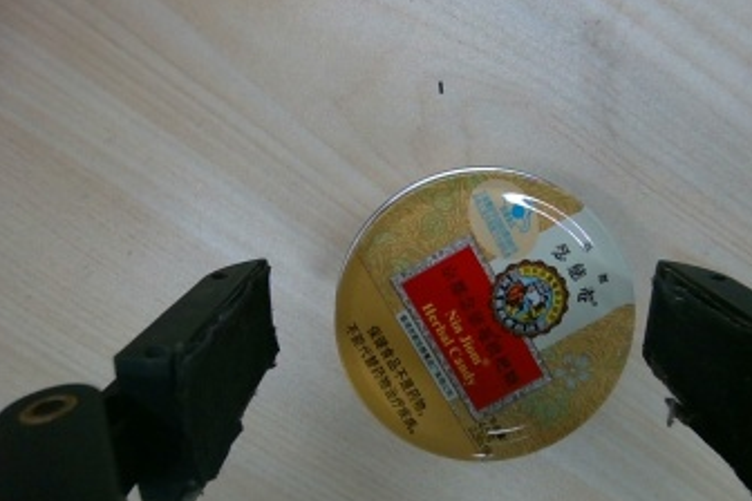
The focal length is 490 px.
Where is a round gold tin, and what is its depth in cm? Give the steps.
Pixel: (484, 312)
Endpoints: (378, 418), (587, 209)
Size in the image = sqrt((587 - 378)^2 + (418 - 209)^2) = 296 px
Physical size: about 6.8 cm
Depth = focal length * physical size / size in the image = 490 * 6.8 / 296 = 11.3 cm
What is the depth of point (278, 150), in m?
0.129
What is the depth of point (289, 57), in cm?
12.6
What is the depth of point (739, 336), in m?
0.068
